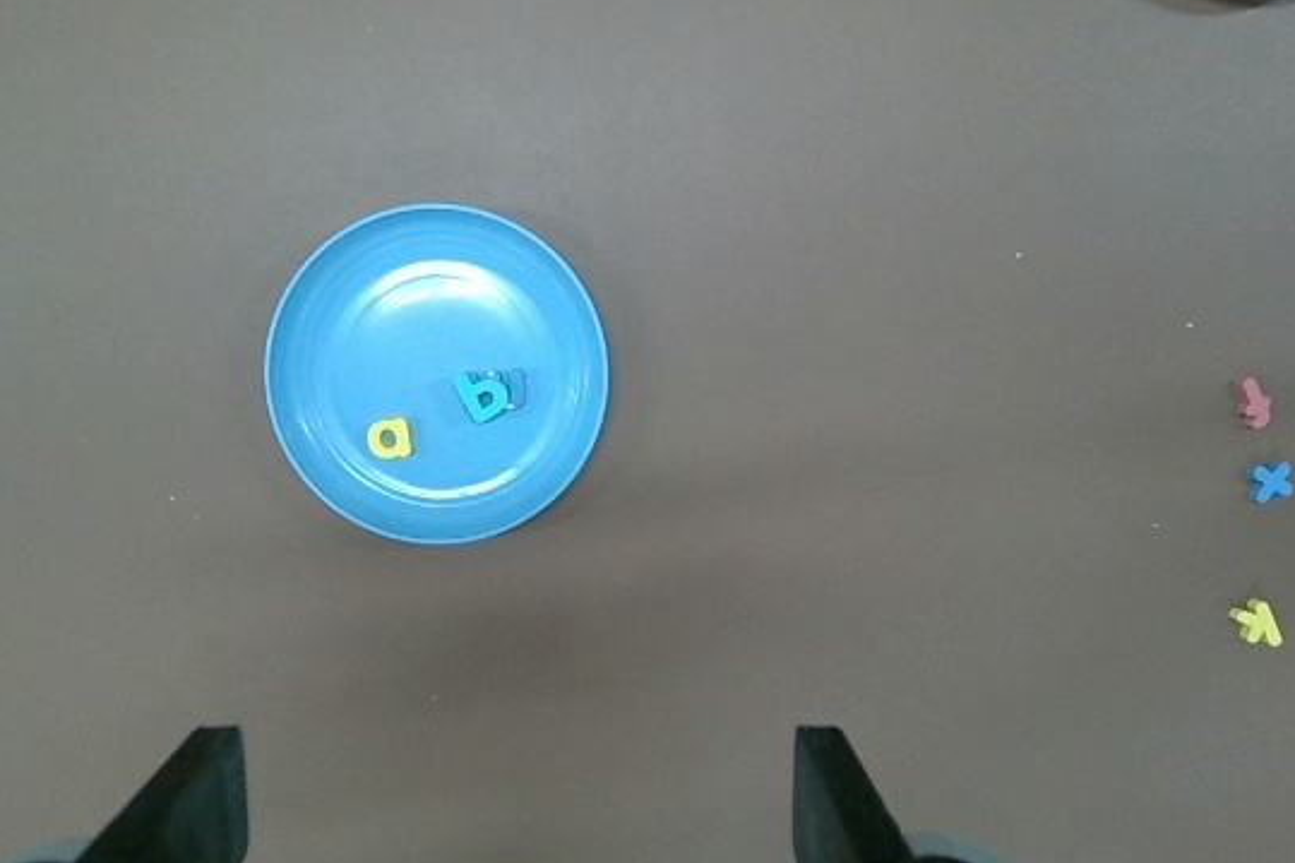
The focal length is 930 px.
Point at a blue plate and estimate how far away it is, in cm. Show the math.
Location: (431, 289)
Opposite edges: (265, 373), (609, 373)
Size in the image = 609 − 265 = 344 px
Actual size ≈ 19.8 cm
Depth = focal length × actual size ÷ size in the image = 930 × 19.8 ÷ 344 = 53.5 cm
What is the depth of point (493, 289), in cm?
54.9
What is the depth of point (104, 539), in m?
0.563
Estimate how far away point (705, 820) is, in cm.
59.9
